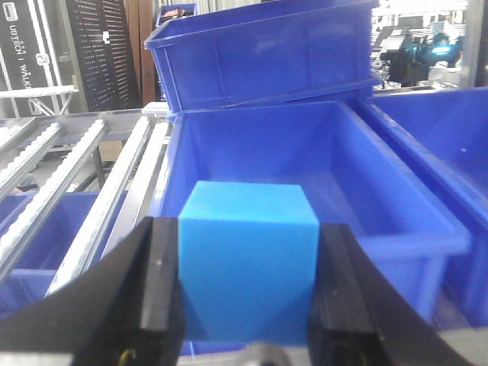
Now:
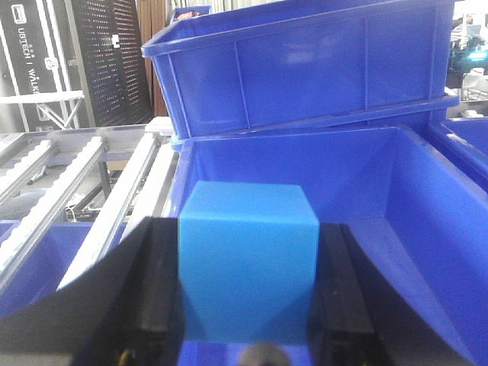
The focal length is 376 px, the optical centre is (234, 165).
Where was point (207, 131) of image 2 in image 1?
[194, 106]
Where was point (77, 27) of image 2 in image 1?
[70, 25]
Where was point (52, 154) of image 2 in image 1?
[60, 135]
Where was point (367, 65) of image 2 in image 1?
[312, 55]
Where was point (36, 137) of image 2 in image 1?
[46, 120]
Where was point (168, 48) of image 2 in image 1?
[164, 42]
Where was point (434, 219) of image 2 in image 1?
[355, 162]
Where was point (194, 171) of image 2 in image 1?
[185, 134]
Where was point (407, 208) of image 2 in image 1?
[342, 160]
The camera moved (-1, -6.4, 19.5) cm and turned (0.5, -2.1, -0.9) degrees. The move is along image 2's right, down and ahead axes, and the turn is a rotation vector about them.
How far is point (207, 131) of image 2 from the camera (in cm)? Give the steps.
Same point in image 1: (194, 106)
Lens distortion: small
Corrected for the turn = (194, 106) rotated by (-0.5, 2.1, 0.9) degrees = (209, 109)
Parallax in y = 109 − 131 = -22 px
Pixels from centre = 109 − 165 = -56 px
Depth = (focal length × move down − pixels from centre × move ahead) / parallax = (376 × (-6.4) − (-56) × 19.5) / (-22) = (-2406.4 − (-1092)) / (-22) = -1314.4 / (-22) = 59.7 cm
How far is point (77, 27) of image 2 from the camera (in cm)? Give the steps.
Same point in image 1: (70, 25)
Lens distortion: small
Corrected for the turn = (70, 25) rotated by (-0.5, 2.1, 0.9) degrees = (89, 28)
Parallax in x = 89 − 77 = 12 px
Pixels from centre = 89 − 234 = -145 px
Depth = (focal length × move right − pixels from centre × move ahead) / parallax = (376 × (-1) − (-145) × 19.5) / 12 = (-376 − (-2827.5)) / 12 = 2451.5 / 12 = 204.3 cm
